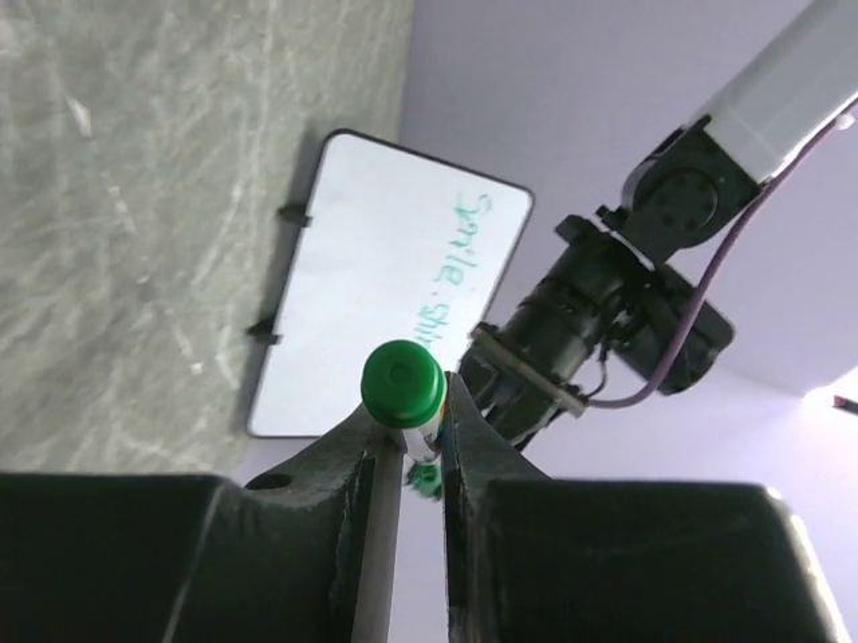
gripper aperture needed for the small green cap @ (404, 385), in mm? Digits only.
16
Could you tell me how far apart the small green cap @ (404, 385) and the board @ (406, 244) really are, in mm? Digits only.
565
what is distance of the small green cap @ (404, 385) to the camera
Measure in mm. Digits only.
100
Find the distance between the board and the camera. Measure in mm. Digits only.
654
